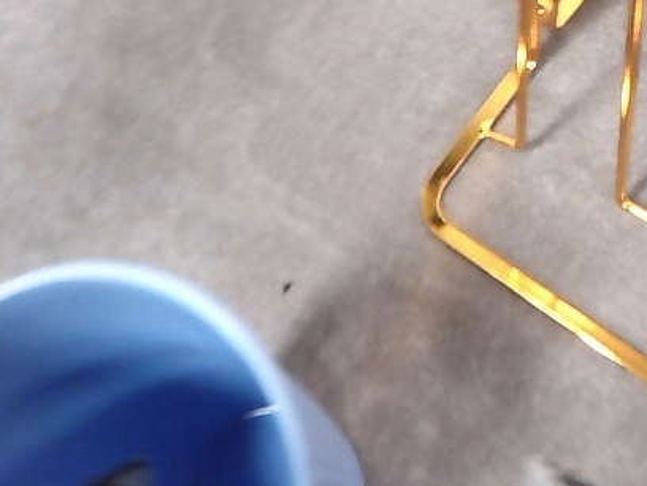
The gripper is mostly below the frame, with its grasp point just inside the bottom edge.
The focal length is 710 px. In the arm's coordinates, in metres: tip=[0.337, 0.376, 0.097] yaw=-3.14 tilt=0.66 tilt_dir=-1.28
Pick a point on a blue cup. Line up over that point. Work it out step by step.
Blue cup: at (86, 367)
Spot straight below the gripper: (354, 479)
Error right in the image ≈ -0.056 m
Error up in the image ≈ 0.023 m
Image right, in the arm's axes = (cos(yaw), sin(yaw)) = (cos(-3.14), sin(-3.14)) = (-1.000, -0.002)
Image up, in the arm's axes = (-sin(yaw), cos(yaw)) = (0.002, -1.000)
Move = error right × image right + error up × image up = -0.056 × (-1.000, -0.002) + 0.023 × (0.002, -1.000) = (0.056, -0.023) m
New position = tip + move = (0.337, 0.376) + (0.056, -0.023) = (0.393, 0.353) m
Length of the move = √(0.056² + (-0.023)²) = 0.061 m
Lined up to begin with (within 0.02 m)? 0.061 ≥ 0.02, so no
